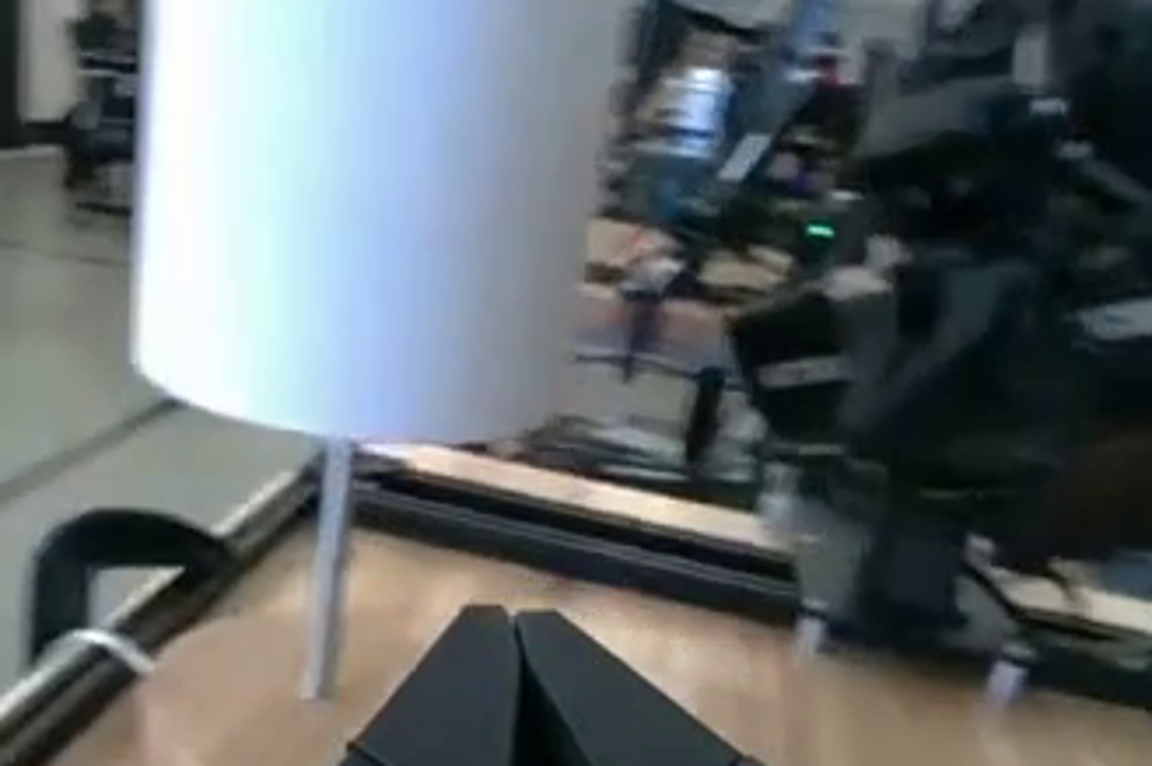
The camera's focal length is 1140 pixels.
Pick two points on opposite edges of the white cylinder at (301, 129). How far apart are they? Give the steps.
Physical span: about 14.9 cm
Endpoints: (141, 125), (599, 139)
Span in the image = sqrt((599 - 141)^2 + (139 - 125)^2) = 458 px
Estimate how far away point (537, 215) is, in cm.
36.3
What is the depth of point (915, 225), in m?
0.406
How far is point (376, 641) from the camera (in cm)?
52.8
